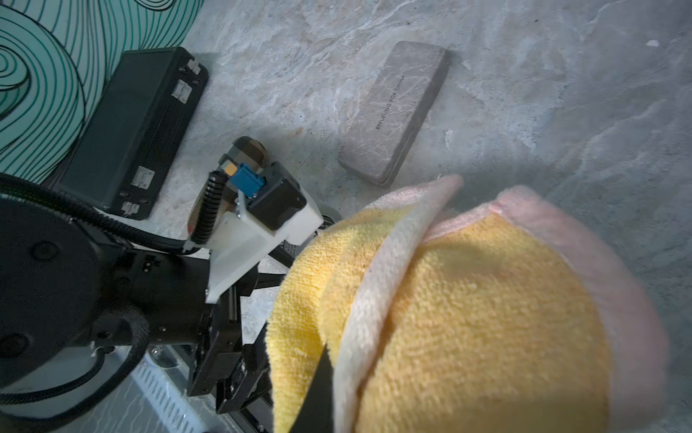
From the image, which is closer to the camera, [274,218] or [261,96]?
[274,218]

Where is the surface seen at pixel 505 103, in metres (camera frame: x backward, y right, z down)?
(-0.271, 0.171, -0.116)

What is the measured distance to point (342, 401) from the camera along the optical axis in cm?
6.6

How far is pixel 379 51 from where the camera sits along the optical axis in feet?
1.166

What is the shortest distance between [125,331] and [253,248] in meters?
0.089

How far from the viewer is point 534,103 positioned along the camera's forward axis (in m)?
0.260

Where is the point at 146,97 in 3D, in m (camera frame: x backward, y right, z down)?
(-0.437, -0.372, -0.196)

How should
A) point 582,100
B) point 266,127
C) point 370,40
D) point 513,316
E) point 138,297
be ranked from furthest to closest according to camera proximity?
point 266,127, point 370,40, point 582,100, point 138,297, point 513,316

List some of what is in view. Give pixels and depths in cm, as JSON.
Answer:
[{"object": "eyeglass case", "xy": [393, 112], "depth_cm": 27.9}, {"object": "yellow cloth", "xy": [487, 318], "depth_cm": 7.1}, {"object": "plaid-patterned cylinder", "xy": [244, 150], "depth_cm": 35.1}]

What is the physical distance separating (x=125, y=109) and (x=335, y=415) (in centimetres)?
61.7

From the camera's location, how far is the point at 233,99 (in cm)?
45.4

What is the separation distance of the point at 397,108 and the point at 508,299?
0.813 ft

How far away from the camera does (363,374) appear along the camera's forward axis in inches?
2.73

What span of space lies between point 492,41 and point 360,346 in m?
0.365

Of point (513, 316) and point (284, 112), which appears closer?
point (513, 316)

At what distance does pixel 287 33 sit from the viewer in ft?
1.462

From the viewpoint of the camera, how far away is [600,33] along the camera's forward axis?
256mm

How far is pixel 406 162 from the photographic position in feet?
0.958
